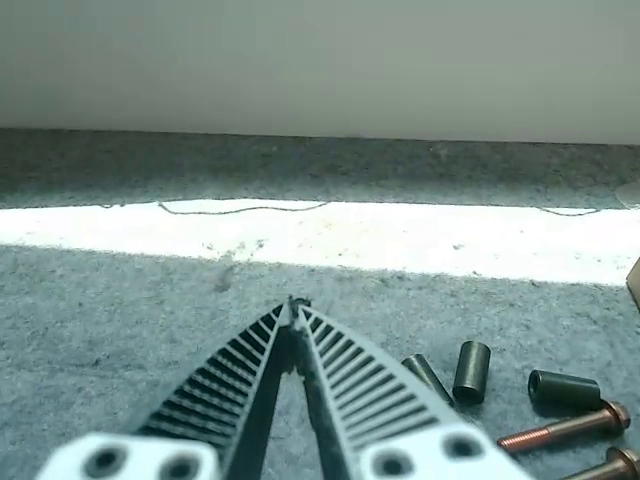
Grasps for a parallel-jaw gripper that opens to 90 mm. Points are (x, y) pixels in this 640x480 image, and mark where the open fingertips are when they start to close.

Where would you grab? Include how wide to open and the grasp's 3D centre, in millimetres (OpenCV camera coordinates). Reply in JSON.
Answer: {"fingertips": [[442, 367], [498, 384]], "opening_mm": 33, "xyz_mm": [91, 83, 275]}

